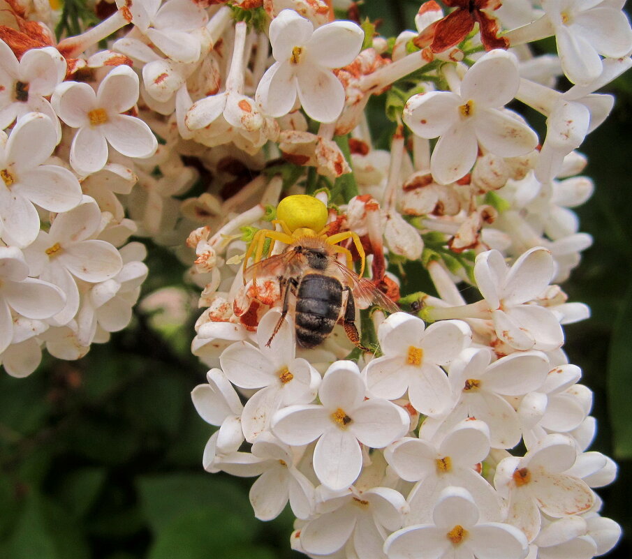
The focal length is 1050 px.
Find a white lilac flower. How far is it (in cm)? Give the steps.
Location: (340, 425)
Edge pixels: (285, 443), (390, 403)
Apparent size = √((390 - 285)² + (443 - 403)²) = 112 px
Actual size ≈ 1.5 cm
Distance from the camera = focal length · actual size / apparent size = 1050 · 1.5 / 112 = 14.1 cm
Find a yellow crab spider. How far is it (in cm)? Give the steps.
Location: (302, 226)
Edge pixels: (255, 233), (358, 237)
Apparent size = √((358 - 255)² + (237 - 233)²) = 103 px
Actual size ≈ 1.5 cm
Distance from the camera = focal length · actual size / apparent size = 1050 · 1.5 / 103 = 15.3 cm
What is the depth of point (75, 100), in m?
0.147
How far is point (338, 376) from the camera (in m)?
0.134
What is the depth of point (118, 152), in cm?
15.6
